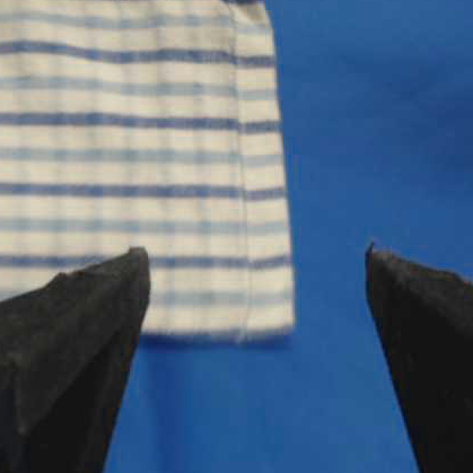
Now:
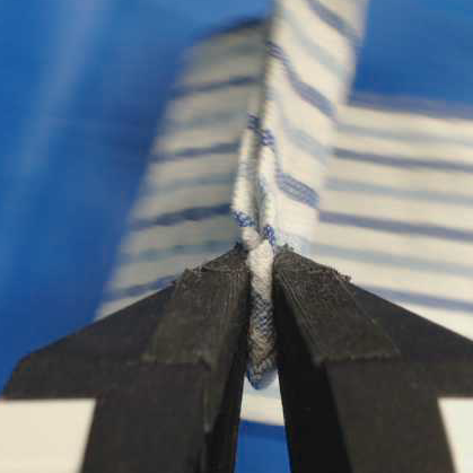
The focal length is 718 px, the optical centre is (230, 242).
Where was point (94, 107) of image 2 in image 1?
out of view
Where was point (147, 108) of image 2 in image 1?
out of view
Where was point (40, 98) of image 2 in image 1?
out of view
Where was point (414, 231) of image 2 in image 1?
out of view
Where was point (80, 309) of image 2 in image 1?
out of view
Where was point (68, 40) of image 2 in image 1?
out of view
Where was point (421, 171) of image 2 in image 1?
out of view
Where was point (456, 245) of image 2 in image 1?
out of view
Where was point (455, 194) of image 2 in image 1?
out of view
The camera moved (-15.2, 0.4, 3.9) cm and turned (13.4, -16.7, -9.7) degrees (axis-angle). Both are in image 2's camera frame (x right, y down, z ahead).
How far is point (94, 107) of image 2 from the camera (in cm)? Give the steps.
Same point in image 1: out of view, so can't triangulate
Estimated depth ≈ 29.6 cm
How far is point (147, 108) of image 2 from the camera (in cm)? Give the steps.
Same point in image 1: out of view, so can't triangulate
Estimated depth ≈ 29.4 cm
